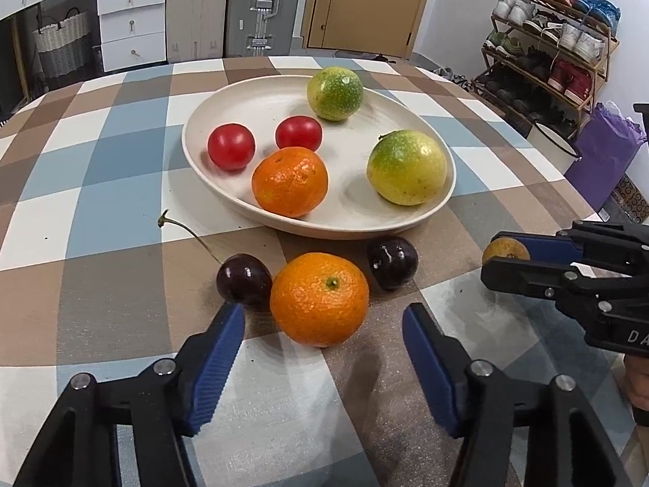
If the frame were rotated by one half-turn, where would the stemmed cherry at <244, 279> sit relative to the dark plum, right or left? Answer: right
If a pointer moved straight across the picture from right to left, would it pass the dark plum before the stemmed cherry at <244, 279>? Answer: yes
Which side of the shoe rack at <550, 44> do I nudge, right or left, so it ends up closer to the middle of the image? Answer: right
